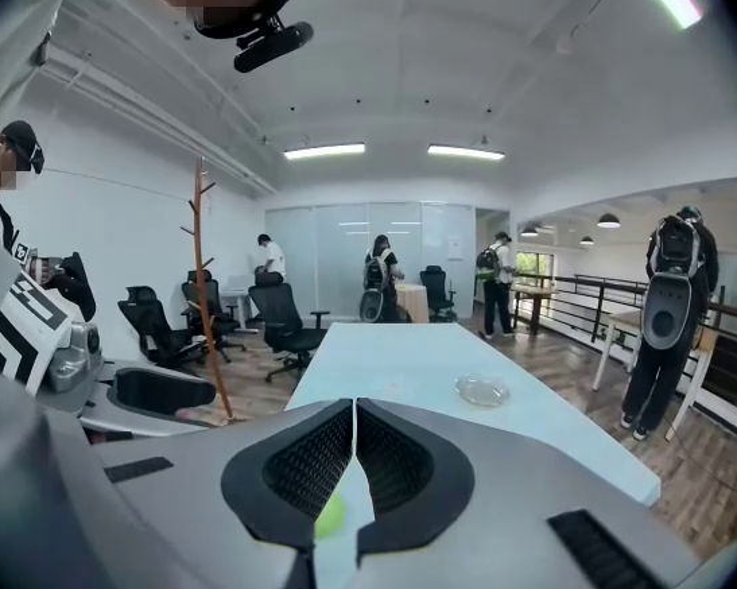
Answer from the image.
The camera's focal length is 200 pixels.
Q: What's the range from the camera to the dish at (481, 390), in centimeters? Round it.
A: About 52 centimeters.
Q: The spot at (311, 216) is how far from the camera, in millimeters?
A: About 3537 millimeters.
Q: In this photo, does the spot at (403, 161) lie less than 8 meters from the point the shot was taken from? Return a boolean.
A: True
